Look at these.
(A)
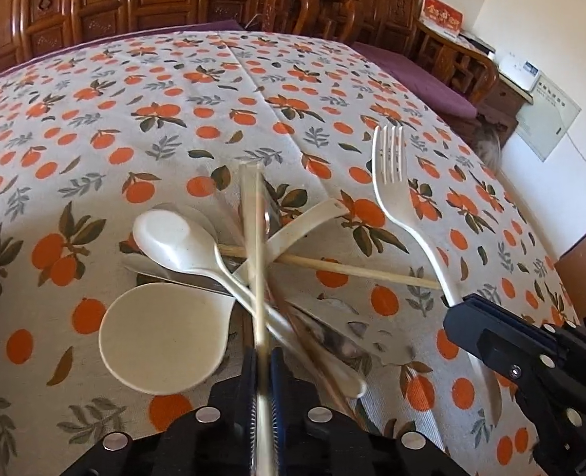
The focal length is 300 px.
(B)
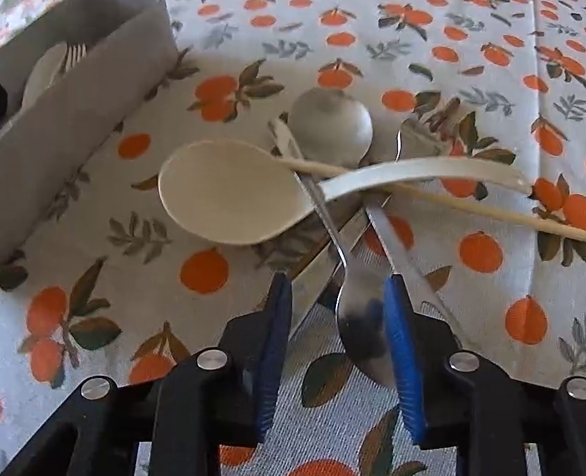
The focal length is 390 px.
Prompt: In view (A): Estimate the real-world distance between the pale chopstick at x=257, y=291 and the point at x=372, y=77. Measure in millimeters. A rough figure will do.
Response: roughly 473 mm

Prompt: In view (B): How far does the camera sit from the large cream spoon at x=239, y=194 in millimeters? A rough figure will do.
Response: roughly 166 mm

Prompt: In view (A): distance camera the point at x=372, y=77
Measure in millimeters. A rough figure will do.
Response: roughly 458 mm

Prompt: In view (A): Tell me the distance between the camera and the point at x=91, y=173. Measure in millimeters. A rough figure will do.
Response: roughly 188 mm

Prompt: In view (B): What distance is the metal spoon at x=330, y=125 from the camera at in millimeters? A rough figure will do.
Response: roughly 189 mm

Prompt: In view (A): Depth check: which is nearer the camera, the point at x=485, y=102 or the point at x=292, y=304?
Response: the point at x=292, y=304

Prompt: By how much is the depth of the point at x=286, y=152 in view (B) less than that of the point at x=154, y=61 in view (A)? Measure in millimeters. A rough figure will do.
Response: 161 mm

